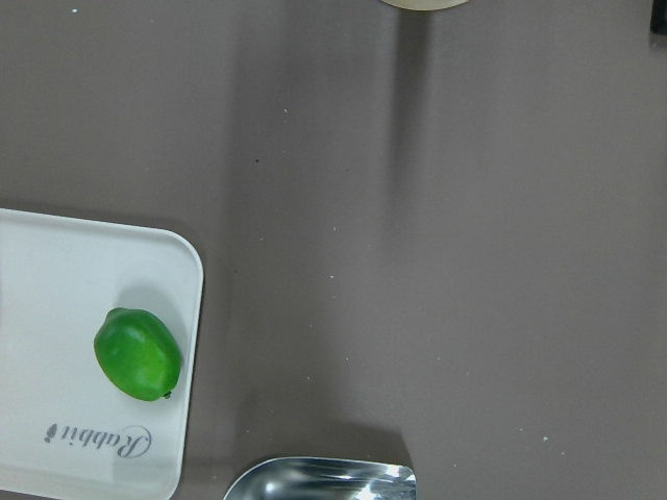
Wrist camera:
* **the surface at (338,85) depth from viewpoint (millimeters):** 362
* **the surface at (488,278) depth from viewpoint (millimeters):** 363
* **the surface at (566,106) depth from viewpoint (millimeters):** 353
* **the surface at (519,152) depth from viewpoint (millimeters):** 357
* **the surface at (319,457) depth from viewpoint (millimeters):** 377
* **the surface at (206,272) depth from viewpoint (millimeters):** 375
